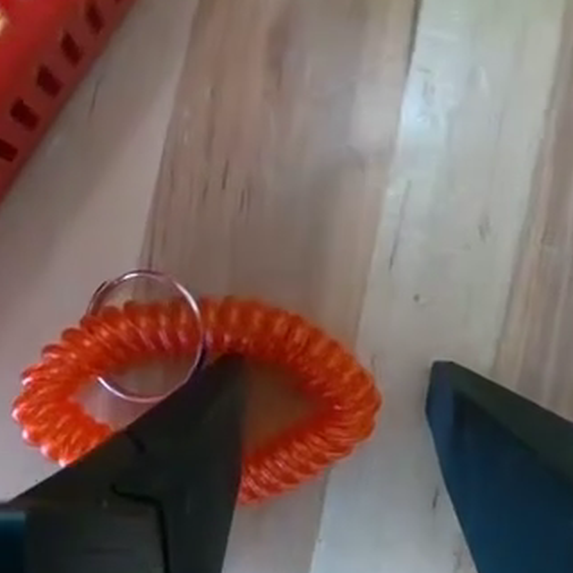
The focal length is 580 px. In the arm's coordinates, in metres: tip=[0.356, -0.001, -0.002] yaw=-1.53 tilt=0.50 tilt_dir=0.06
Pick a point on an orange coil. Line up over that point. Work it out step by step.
Orange coil: at (144, 332)
Going straight down, the gripper lands at: (339, 393)
Gap right in the picture ≈ -0.032 m
Gap up in the picture ≈ 0.010 m
Picture right, in the arm's axes = (cos(yaw), sin(yaw)) = (cos(-1.53), sin(-1.53)) = (0.041, -0.999)
Picture up, in the arm's axes = (-sin(yaw), cos(yaw)) = (0.999, 0.041)
Move = gap right × picture right + gap up × picture up = -0.032 × (0.041, -0.999) + 0.010 × (0.999, 0.041) = (0.009, 0.032) m
Target = tip + move = (0.356, -0.001) + (0.009, 0.032) = (0.365, 0.031) m
Distance to move = √(0.009² + 0.032²) = 0.033 m
Lined up to begin with (within 0.02 m)? 0.033 ≥ 0.02, so no
